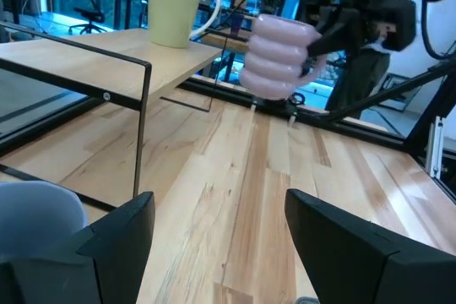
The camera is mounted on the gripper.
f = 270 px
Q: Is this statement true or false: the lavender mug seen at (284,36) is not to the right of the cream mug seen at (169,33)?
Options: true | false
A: false
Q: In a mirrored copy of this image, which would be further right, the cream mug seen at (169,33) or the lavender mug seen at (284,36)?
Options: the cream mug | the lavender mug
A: the cream mug
